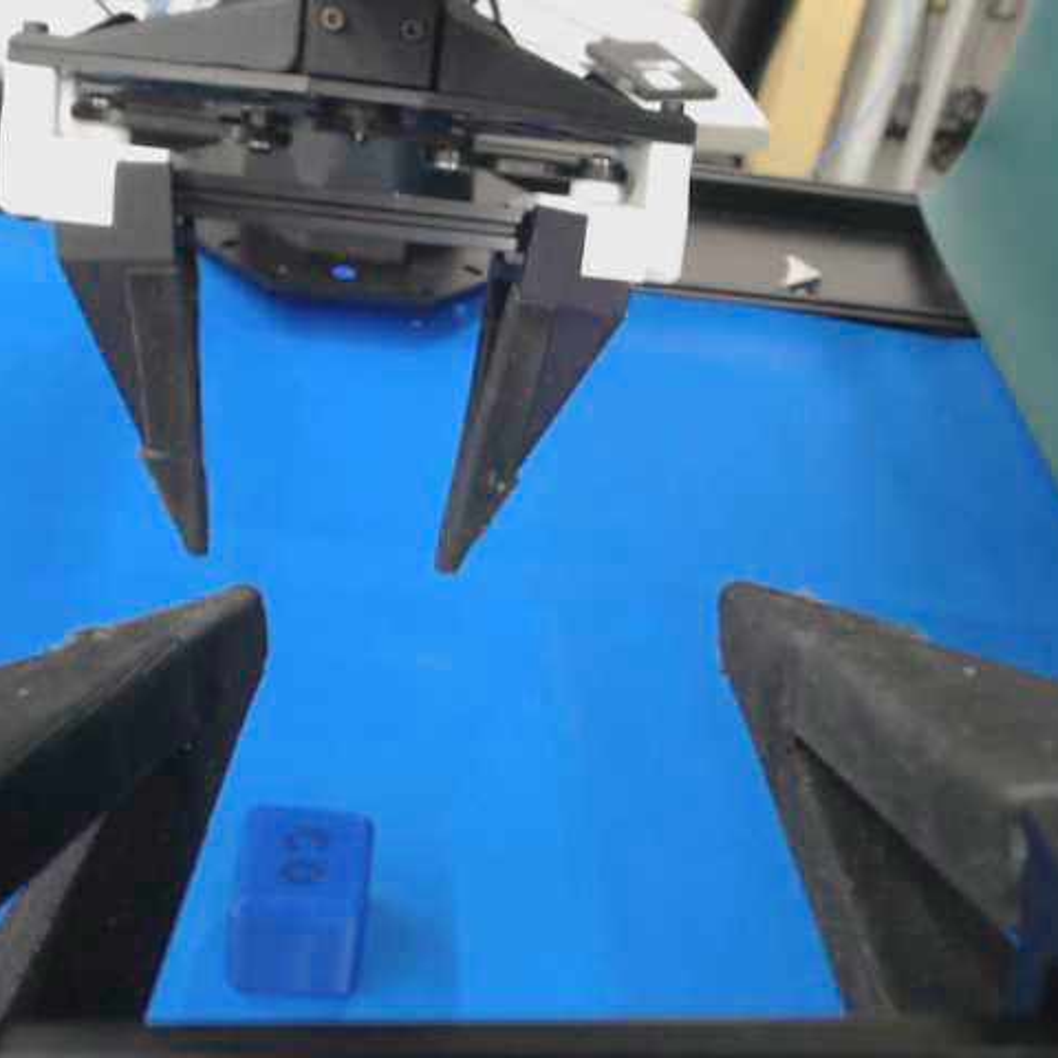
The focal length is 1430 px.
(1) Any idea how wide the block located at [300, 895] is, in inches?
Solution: 1.4 inches
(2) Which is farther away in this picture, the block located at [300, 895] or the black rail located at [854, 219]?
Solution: the black rail
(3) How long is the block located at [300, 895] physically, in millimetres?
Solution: 53 millimetres
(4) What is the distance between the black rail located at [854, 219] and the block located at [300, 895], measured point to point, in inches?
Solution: 27.3 inches
